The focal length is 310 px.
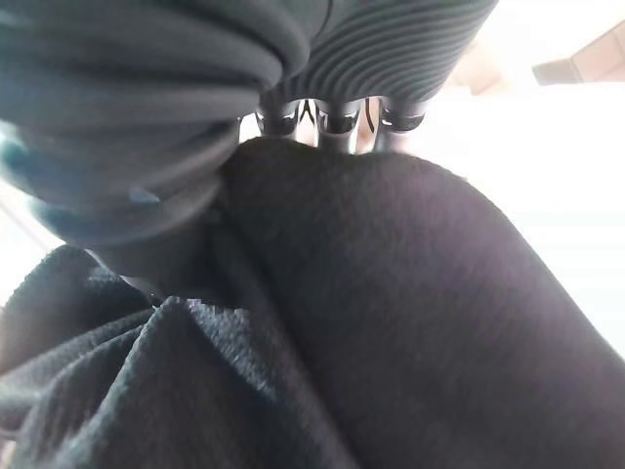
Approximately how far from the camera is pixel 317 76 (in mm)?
93

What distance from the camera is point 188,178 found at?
74mm

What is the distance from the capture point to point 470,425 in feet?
0.239

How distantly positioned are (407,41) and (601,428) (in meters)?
0.129

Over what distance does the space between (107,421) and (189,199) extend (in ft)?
0.172

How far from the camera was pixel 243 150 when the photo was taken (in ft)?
0.296

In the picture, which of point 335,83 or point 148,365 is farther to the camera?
point 335,83

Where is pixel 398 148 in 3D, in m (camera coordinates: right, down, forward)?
(0.045, -0.045, 0.136)

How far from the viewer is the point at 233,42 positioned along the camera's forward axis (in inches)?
2.39

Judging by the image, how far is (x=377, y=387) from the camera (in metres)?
0.073

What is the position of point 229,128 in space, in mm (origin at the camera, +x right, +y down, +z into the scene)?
(-16, -29, 75)

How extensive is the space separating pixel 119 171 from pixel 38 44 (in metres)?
0.024

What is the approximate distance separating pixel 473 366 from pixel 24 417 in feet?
0.409

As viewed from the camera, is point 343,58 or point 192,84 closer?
point 192,84

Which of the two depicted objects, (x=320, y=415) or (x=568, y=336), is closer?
(x=320, y=415)

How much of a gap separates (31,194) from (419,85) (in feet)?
0.356

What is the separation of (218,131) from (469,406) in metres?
0.089

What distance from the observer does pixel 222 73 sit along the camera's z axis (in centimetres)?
6.4

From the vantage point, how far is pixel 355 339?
0.075 m

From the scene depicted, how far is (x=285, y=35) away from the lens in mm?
67

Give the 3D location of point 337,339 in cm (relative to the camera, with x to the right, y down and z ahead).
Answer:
(1.0, 2.2, 7.6)
